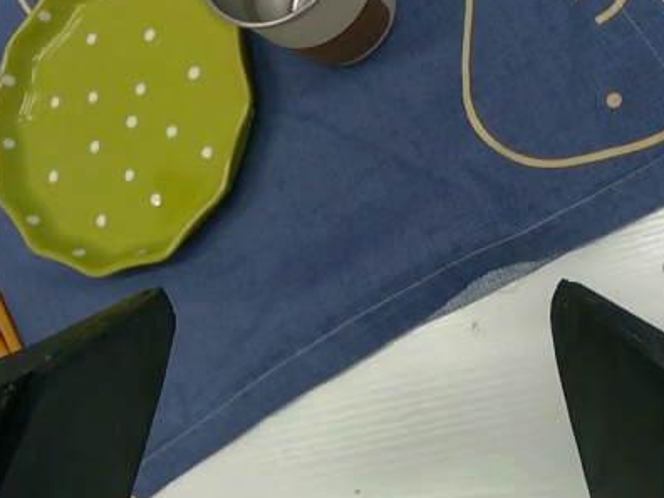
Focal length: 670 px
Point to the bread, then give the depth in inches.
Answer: Bread not found.
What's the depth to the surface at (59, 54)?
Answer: Approx. 17.2 in.
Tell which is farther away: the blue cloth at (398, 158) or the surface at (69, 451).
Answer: The blue cloth at (398, 158).
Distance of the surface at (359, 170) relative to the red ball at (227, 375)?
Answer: No red ball in view.
